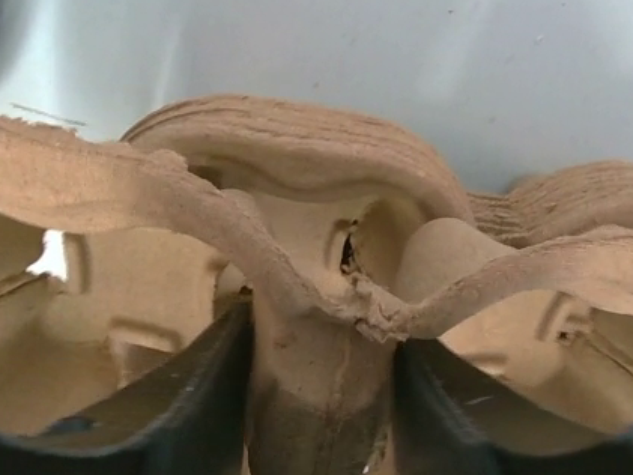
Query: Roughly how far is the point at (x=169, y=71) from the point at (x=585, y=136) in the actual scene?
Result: 142 mm
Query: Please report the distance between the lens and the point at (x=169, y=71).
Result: 189 mm
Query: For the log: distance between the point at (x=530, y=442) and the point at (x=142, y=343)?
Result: 122 mm
